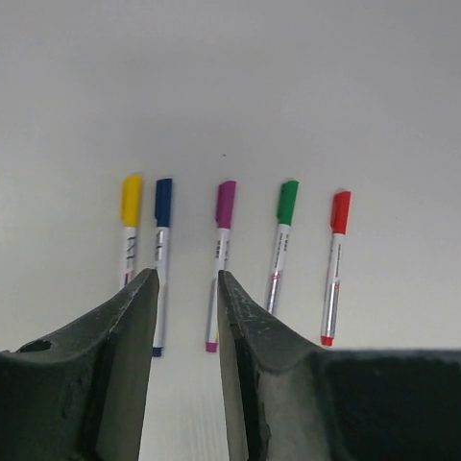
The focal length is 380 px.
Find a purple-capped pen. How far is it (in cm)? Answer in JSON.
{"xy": [226, 196], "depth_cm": 31.9}
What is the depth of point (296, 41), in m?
0.37
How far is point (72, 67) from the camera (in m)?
0.31
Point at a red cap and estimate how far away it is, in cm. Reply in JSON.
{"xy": [343, 197], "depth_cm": 35.2}
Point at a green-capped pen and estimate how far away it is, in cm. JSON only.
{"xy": [290, 187], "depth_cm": 33.5}
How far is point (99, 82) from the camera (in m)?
0.31
